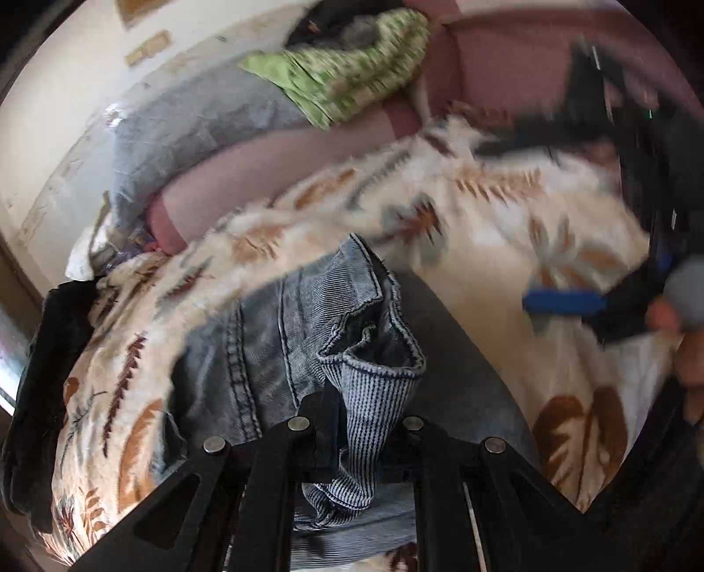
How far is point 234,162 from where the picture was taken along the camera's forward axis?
1.824 feet

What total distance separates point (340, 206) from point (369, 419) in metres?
0.38

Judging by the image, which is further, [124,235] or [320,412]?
[124,235]

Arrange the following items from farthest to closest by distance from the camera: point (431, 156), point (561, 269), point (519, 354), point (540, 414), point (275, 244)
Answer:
1. point (431, 156)
2. point (275, 244)
3. point (561, 269)
4. point (519, 354)
5. point (540, 414)

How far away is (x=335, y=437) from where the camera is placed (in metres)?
0.07

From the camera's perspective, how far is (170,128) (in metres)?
0.46

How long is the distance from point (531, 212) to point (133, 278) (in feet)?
2.70

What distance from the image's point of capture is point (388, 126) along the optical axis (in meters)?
0.59

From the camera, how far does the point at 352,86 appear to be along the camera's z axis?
45.3 centimetres

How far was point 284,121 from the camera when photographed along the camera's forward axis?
52.5 centimetres

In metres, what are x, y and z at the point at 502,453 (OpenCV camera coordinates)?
(0.044, 0.044, 0.060)

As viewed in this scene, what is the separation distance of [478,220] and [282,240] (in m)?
0.25

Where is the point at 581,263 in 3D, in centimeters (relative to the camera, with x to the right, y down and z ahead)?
(21.0, -3.5, 17.8)

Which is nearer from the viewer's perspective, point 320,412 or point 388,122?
point 320,412

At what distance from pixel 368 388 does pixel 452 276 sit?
186mm

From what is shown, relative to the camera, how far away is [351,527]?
11.6 centimetres

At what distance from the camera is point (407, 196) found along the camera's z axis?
0.36m
